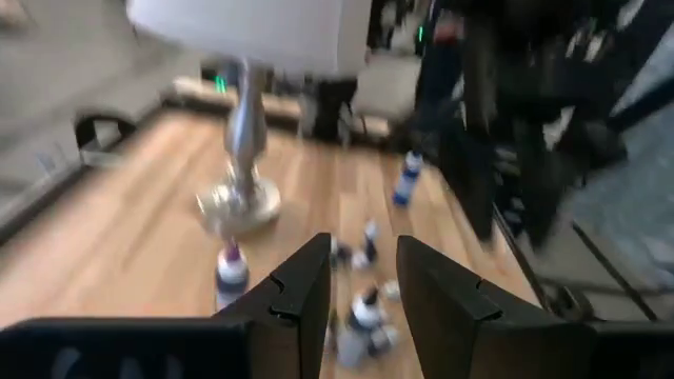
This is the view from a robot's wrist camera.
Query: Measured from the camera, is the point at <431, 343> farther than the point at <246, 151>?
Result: No
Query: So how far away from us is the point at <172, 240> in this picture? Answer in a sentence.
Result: It's about 18.5 in away.
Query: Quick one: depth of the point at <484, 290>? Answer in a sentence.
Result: The depth is 2.7 in.
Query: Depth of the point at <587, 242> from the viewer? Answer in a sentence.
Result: That's 82.4 in.
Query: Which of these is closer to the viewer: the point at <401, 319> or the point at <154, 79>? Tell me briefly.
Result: The point at <401, 319>, by the look of it.
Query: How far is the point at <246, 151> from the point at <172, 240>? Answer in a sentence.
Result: They're about 6.4 in apart.
